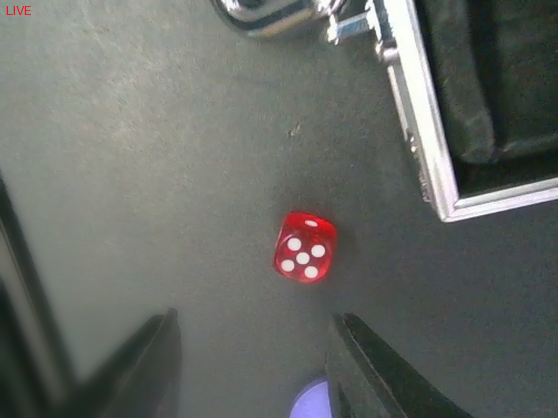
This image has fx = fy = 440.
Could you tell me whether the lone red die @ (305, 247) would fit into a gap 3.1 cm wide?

yes

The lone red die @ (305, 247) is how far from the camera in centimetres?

12.2 cm

